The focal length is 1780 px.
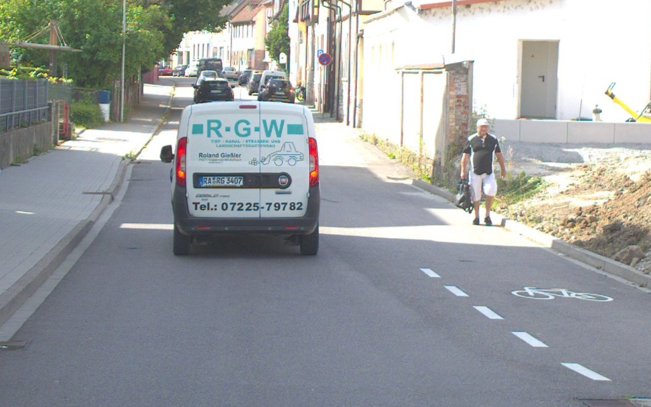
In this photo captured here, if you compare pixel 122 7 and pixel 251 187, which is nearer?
pixel 251 187

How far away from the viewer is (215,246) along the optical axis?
20962 millimetres

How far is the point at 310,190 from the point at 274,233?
2.14ft

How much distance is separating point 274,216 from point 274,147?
797mm

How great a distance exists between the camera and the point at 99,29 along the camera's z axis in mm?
67550

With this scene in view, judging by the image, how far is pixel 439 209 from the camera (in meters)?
31.6

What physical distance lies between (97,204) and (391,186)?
29.1 ft

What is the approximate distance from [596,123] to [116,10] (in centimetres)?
3449

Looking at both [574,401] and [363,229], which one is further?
[363,229]

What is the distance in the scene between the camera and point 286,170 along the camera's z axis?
20.5 meters

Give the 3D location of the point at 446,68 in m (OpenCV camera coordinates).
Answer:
(2.71, -3.02, 39.87)

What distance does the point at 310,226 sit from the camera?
20.4 metres

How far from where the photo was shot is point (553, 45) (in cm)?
4763

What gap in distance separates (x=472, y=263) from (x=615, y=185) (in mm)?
11172

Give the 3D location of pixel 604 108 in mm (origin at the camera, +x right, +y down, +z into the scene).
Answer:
(7175, -2420, 45664)

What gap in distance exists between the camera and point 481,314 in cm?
1571

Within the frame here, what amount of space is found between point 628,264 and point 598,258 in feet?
4.73

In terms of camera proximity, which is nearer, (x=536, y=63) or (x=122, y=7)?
(x=536, y=63)

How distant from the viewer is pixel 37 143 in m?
40.0

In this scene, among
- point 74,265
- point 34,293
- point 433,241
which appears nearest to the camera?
point 34,293

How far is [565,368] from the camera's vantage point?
39.8 ft

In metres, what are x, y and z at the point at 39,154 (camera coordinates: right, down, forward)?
(-6.44, -1.09, 39.94)

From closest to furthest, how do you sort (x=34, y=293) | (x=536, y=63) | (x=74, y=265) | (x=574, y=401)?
1. (x=574, y=401)
2. (x=34, y=293)
3. (x=74, y=265)
4. (x=536, y=63)
